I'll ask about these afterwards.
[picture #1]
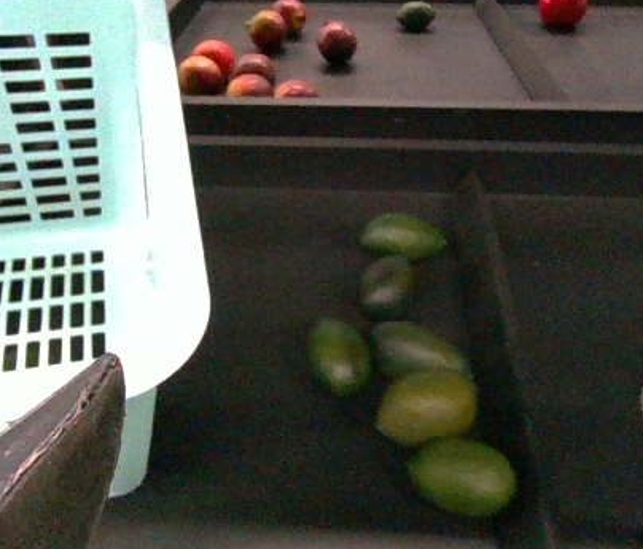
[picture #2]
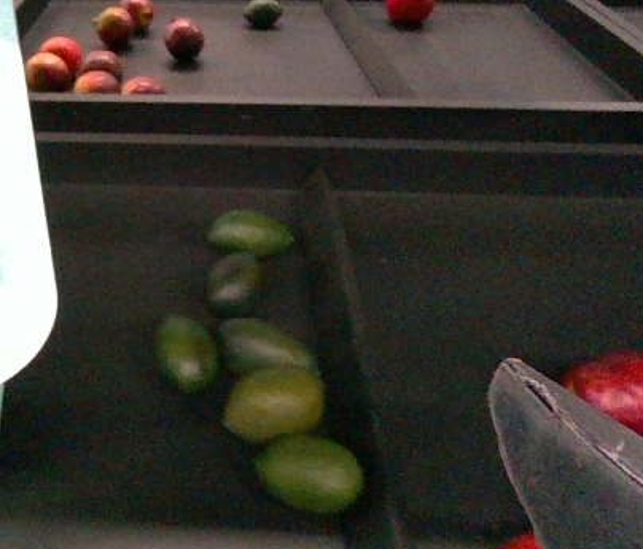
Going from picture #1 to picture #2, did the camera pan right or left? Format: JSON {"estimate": "right"}
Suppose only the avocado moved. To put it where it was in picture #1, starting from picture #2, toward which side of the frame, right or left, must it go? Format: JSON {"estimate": "right"}
